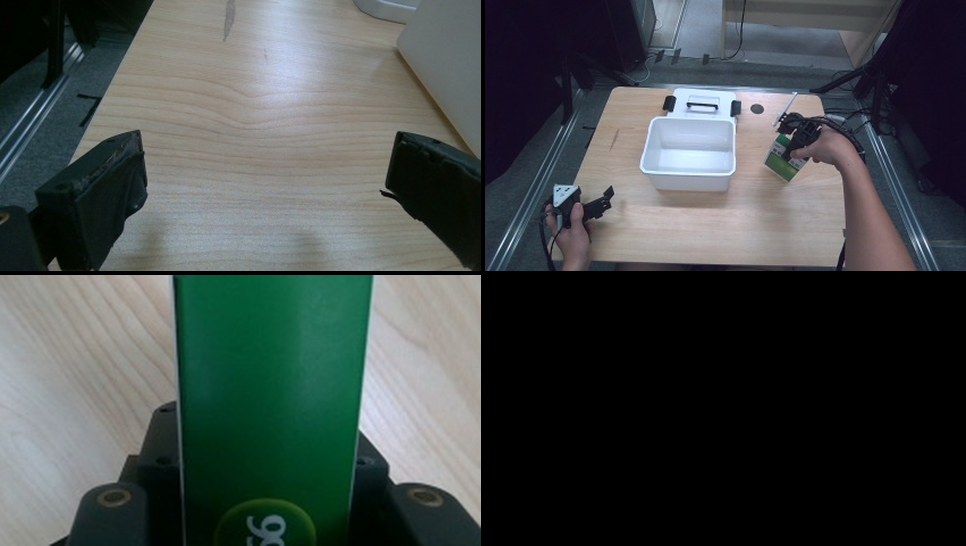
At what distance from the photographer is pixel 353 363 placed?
0.07 m

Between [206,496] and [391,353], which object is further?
[391,353]

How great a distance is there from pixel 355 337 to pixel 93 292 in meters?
0.19

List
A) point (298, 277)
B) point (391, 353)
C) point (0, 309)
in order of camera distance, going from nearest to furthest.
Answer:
point (298, 277)
point (0, 309)
point (391, 353)

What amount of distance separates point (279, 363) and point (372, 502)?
36 mm

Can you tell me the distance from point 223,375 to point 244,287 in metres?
0.01

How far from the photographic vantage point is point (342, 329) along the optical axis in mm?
64

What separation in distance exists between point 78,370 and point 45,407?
0.098 feet

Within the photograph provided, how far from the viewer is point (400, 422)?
0.822 feet

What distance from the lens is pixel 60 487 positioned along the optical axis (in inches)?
9.31

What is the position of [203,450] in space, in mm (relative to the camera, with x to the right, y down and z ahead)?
(-6, 7, 69)

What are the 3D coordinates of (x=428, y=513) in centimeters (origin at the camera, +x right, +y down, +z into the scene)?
(3.2, 1.8, 7.2)

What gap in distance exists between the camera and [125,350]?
0.743 feet

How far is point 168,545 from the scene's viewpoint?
3.21 inches

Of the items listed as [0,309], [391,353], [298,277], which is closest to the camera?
[298,277]

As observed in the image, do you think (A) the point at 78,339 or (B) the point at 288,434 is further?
(A) the point at 78,339

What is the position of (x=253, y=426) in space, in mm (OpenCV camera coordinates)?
(2, 3, 68)

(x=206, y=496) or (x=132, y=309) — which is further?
(x=132, y=309)

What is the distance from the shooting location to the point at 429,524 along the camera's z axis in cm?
6.9

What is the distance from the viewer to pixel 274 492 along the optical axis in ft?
0.23

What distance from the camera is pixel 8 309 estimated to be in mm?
216
